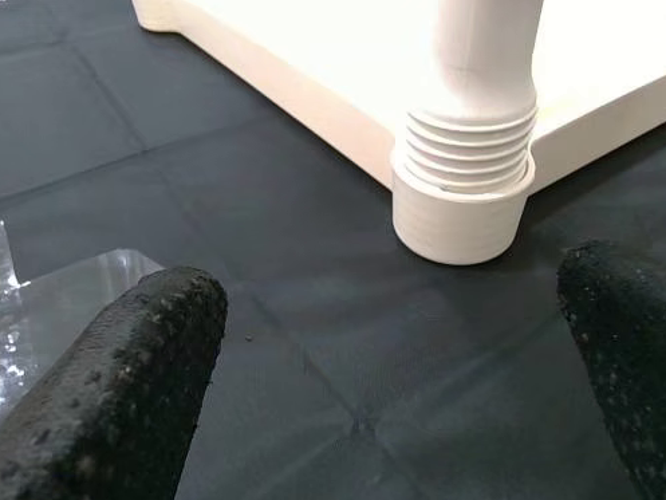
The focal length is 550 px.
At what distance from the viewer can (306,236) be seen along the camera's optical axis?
0.839 feet

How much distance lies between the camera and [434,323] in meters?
0.212

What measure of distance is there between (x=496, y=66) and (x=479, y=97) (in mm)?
11

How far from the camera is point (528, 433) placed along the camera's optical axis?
6.93 inches

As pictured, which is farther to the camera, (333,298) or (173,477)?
(333,298)

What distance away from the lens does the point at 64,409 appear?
61mm

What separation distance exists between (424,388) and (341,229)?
0.303ft

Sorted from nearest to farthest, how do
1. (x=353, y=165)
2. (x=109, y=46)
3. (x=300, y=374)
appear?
(x=300, y=374), (x=353, y=165), (x=109, y=46)

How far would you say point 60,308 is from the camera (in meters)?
0.229

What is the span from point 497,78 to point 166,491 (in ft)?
0.514

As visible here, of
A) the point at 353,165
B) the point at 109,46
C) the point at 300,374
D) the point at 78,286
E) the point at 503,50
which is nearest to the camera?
the point at 503,50

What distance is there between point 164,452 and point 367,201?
209mm

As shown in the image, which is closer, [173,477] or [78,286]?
[173,477]

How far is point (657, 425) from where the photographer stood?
0.234 feet

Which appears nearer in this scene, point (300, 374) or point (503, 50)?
point (503, 50)

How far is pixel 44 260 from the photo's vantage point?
0.251 meters

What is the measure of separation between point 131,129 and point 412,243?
0.205 m

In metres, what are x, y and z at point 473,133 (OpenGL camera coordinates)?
(0.049, 0.041, -0.187)

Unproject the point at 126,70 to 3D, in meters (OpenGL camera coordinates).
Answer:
(-0.155, 0.135, -0.408)

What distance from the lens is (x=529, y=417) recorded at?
0.591 ft

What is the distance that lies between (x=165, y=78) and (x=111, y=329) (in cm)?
36.0

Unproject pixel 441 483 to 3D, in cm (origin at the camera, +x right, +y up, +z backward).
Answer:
(3.3, -7.2, -16.6)

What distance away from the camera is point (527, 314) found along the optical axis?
0.212 metres
